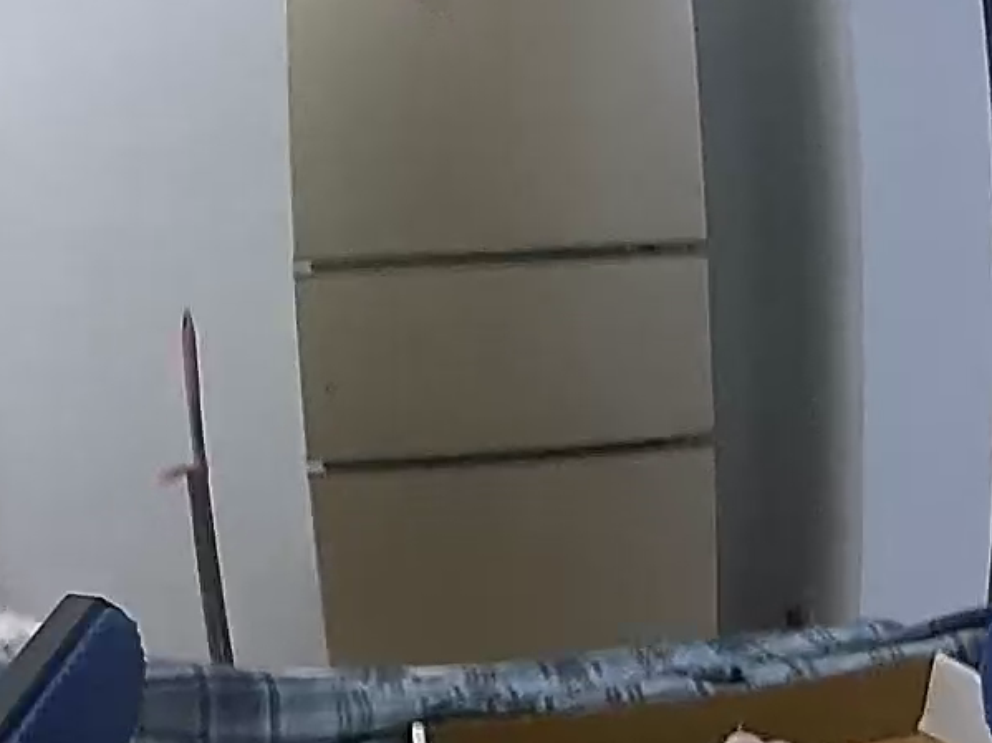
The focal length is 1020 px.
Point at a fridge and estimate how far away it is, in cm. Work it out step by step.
Location: (496, 121)
Endpoints: (292, 173), (699, 155)
Size in the image = sqrt((699 - 292)**2 + (173 - 155)**2) = 407 px
Actual size ~ 51.7 cm
Distance = focal length * actual size / size in the image = 1020 * 51.7 / 407 = 129.6 cm
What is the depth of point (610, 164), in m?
1.283
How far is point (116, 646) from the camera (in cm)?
10.3
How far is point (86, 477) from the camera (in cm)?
164.6
